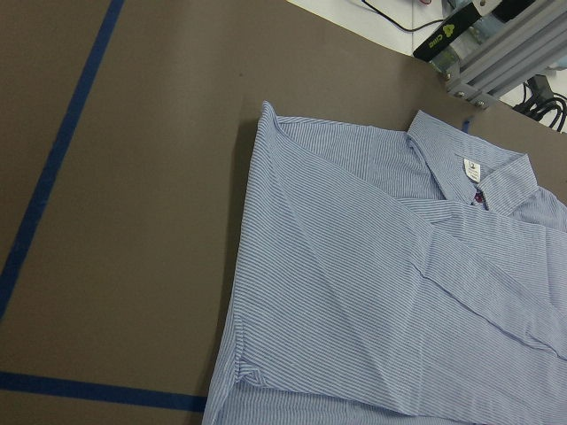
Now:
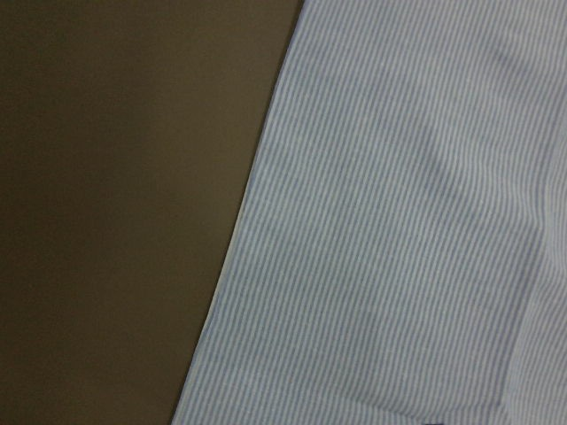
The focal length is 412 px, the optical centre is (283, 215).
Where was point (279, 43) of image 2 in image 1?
out of view
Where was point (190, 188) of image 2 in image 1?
out of view
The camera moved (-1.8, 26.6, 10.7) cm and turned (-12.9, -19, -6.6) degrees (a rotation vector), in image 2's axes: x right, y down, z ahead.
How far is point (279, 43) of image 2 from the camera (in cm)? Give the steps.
Same point in image 1: out of view, so can't triangulate
Depth by eye ≈ 19.2 cm
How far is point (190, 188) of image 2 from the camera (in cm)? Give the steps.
Same point in image 1: out of view, so can't triangulate
Depth by eye ≈ 18.3 cm
